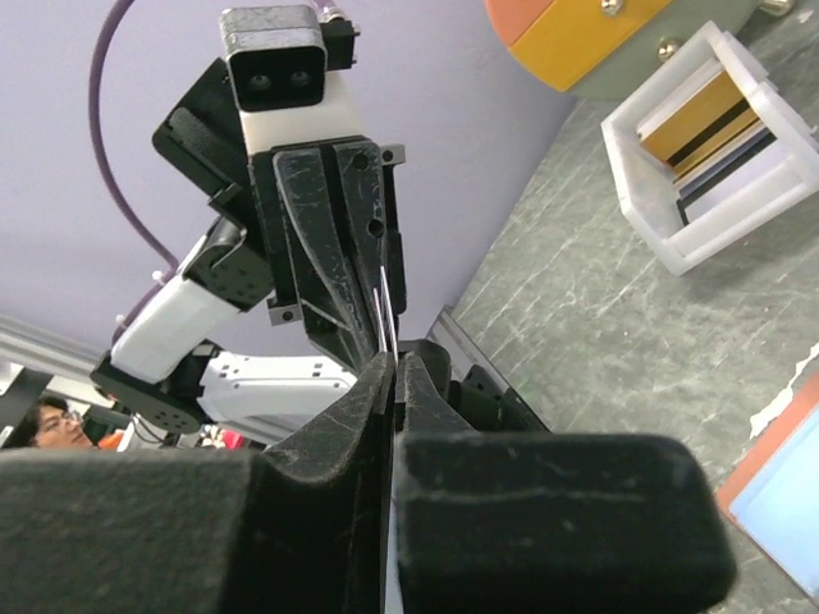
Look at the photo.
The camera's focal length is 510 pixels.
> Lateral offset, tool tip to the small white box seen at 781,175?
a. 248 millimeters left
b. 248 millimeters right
b
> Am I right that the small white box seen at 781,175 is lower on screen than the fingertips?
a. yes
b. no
b
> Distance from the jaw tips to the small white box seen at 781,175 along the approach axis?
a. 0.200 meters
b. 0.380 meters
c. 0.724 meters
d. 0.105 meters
a
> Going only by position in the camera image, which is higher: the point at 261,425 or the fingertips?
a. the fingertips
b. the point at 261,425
a
